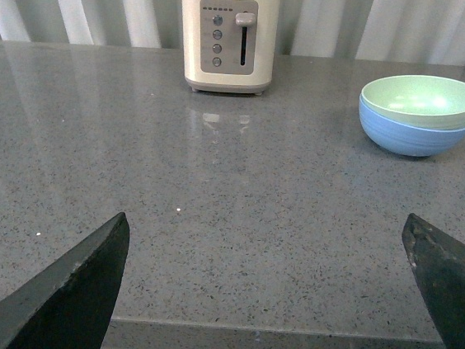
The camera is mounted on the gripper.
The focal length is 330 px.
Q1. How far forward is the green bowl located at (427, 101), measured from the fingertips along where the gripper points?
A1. 34.9 centimetres

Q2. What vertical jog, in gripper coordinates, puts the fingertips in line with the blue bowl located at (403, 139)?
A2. 10.3 centimetres down

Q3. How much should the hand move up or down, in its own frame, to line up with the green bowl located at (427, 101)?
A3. 9.1 centimetres down

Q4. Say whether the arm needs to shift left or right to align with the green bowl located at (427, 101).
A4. right

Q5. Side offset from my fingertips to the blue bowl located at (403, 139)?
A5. 18.9 centimetres to the right

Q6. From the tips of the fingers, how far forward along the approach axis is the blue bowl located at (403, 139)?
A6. 25.9 centimetres

